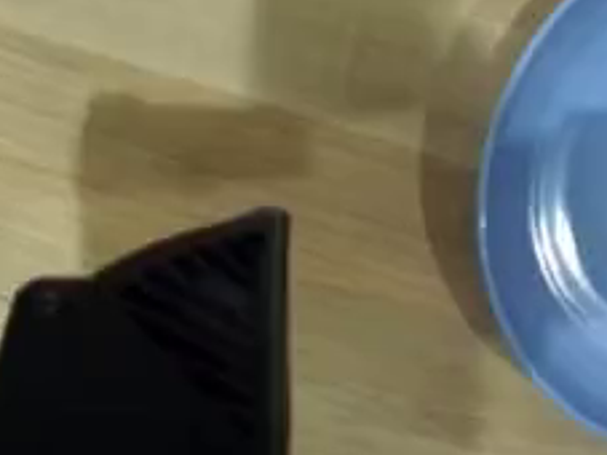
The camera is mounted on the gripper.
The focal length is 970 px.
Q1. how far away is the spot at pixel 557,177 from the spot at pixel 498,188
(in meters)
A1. 0.022 m

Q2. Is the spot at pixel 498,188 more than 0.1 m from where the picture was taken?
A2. Yes

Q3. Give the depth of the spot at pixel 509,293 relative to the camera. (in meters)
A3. 0.305 m

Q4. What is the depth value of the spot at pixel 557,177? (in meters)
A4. 0.310 m

